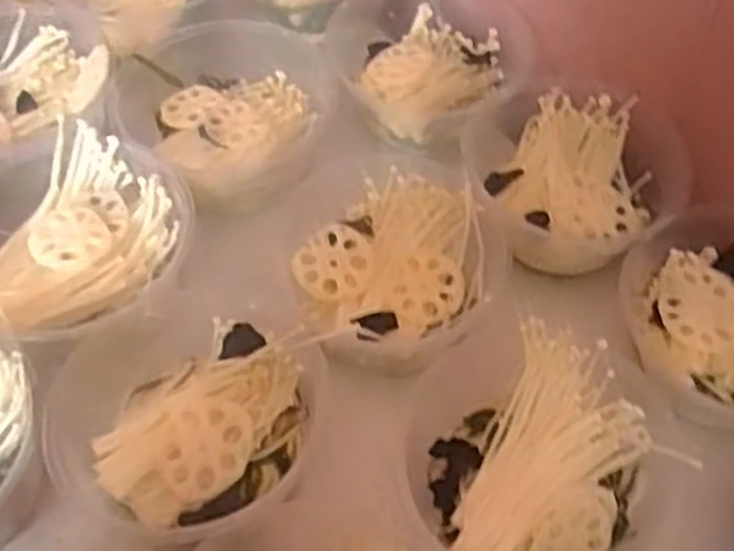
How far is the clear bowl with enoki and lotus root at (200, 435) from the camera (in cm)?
55.7
